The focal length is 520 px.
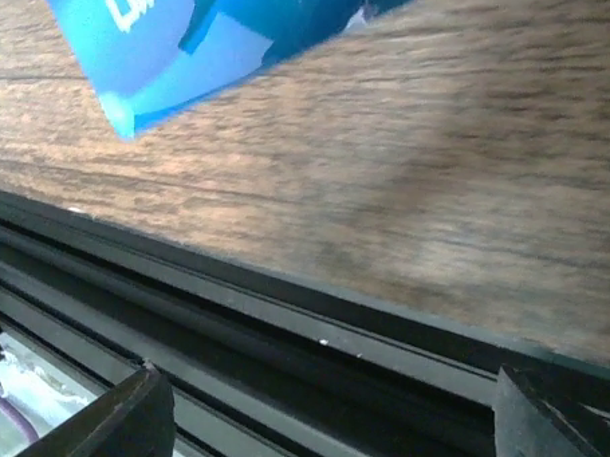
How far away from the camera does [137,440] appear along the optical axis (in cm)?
8.6

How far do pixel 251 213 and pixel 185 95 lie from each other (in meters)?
0.026

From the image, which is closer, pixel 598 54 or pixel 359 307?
pixel 598 54

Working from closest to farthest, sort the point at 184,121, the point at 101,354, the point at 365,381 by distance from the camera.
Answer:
1. the point at 184,121
2. the point at 365,381
3. the point at 101,354

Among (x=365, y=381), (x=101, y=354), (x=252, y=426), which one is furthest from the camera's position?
(x=101, y=354)

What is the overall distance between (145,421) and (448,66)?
73 mm

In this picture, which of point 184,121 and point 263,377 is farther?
point 263,377

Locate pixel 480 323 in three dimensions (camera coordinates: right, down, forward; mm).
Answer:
(28, 15, 82)

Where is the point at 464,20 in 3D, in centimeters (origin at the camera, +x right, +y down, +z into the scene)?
(1.9, -2.5, 6.1)

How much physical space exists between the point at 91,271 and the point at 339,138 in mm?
153

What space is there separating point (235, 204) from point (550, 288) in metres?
0.062

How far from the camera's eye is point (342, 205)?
89mm

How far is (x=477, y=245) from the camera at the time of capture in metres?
0.075

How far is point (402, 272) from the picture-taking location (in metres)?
0.087

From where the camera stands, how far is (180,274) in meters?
0.173

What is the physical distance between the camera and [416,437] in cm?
12.1

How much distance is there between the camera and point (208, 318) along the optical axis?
0.557ft

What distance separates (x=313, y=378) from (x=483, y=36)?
0.106 meters

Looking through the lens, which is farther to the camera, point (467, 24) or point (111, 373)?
point (111, 373)

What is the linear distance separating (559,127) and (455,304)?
0.112 feet

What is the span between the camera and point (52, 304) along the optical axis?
0.220 meters

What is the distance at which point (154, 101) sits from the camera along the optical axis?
0.103 m

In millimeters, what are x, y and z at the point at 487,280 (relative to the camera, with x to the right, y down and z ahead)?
(27, 8, 77)
